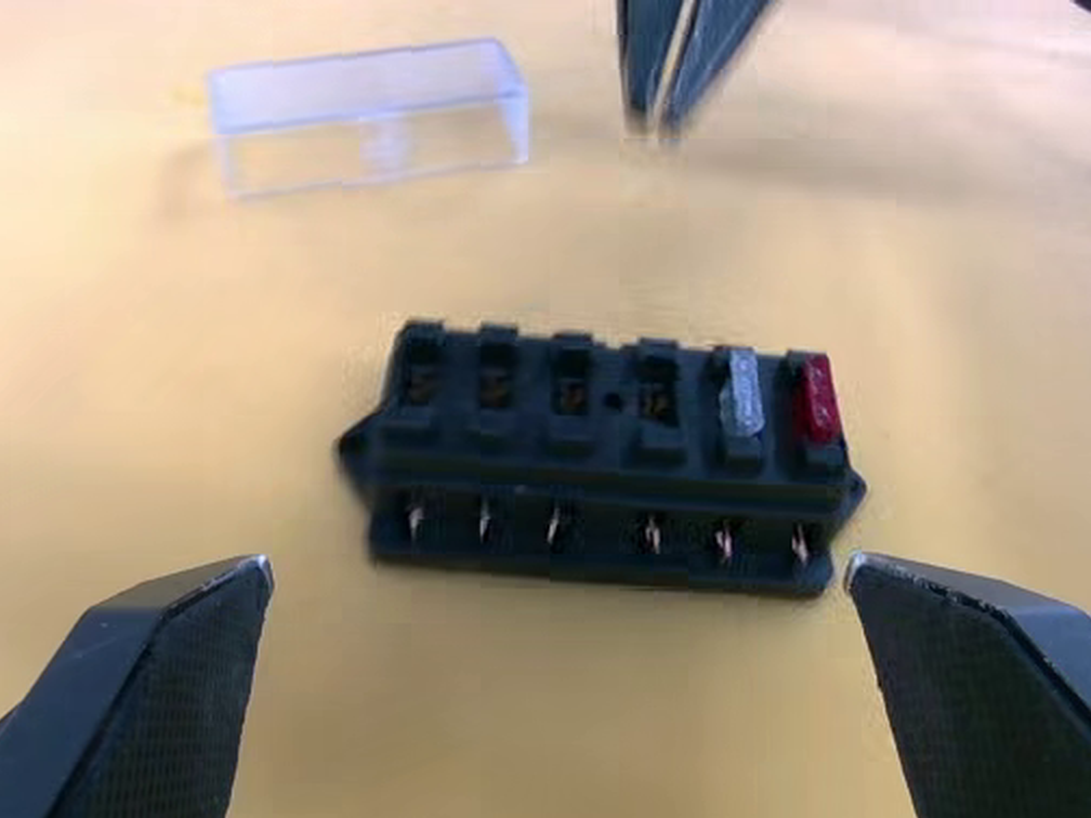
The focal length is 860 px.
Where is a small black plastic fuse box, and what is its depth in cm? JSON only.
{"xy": [559, 455], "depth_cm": 16.3}
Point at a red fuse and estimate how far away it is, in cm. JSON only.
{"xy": [815, 405], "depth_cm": 16.3}
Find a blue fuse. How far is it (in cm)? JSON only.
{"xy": [743, 405], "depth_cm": 16.4}
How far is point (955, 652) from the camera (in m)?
0.080
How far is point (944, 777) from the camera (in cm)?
8.2
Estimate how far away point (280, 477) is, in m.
0.188
